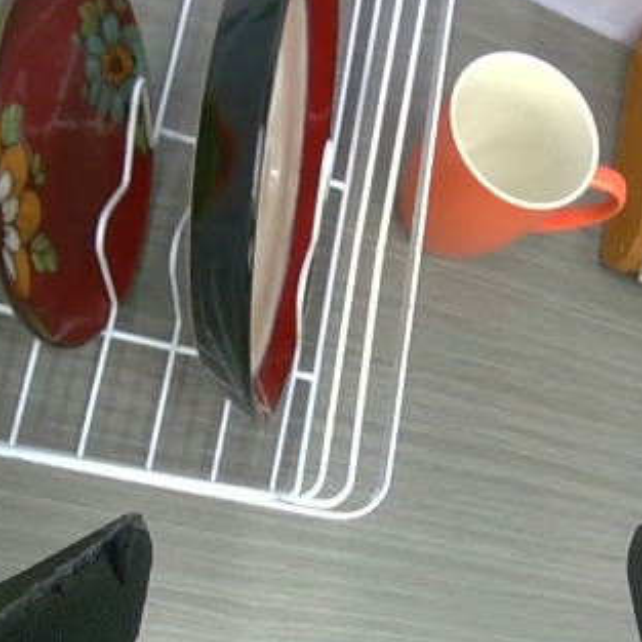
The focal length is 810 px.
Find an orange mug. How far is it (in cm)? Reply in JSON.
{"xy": [515, 165], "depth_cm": 45.4}
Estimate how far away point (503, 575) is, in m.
0.458
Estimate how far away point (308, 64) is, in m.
0.379
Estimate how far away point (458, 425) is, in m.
0.462
